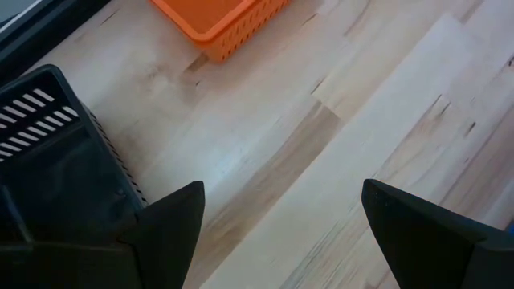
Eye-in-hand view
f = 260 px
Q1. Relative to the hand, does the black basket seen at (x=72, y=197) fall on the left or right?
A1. I'm going with left.

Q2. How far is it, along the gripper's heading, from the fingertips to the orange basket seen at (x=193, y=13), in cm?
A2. It's 15.4 cm.

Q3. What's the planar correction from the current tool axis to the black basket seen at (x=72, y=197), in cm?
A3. It's 15.4 cm left and 4.8 cm down.

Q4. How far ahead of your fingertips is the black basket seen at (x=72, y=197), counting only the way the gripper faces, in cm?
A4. Roughly 7.5 cm.

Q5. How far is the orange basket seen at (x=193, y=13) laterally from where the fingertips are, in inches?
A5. From here, 2.7 in left.

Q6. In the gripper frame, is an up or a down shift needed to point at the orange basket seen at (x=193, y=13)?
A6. It's up in the gripper's frame.

